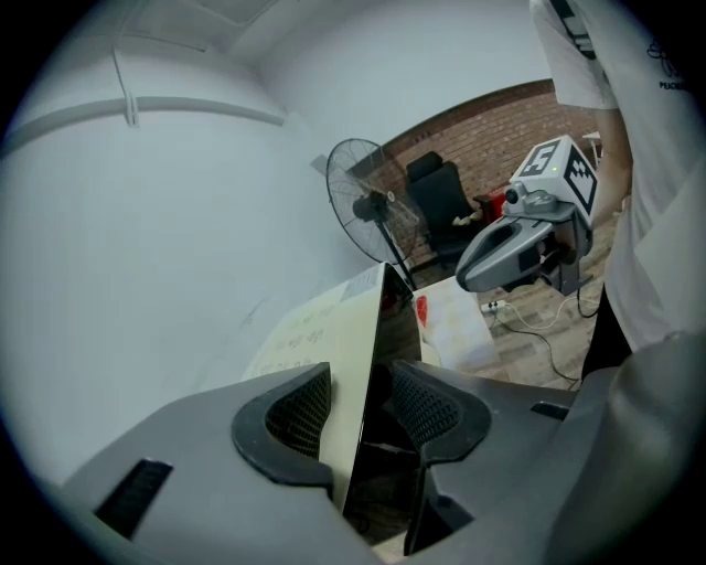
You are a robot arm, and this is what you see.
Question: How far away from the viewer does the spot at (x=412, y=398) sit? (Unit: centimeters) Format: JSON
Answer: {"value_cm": 7.5}

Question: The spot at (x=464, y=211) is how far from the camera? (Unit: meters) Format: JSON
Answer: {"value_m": 1.146}

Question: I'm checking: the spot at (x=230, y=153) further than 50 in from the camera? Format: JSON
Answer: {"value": false}

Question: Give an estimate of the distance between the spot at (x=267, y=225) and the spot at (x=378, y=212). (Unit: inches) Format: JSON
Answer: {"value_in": 22.9}

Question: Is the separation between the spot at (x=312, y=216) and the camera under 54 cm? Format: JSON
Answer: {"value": false}

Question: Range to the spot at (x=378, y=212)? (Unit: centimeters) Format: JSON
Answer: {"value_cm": 88.5}

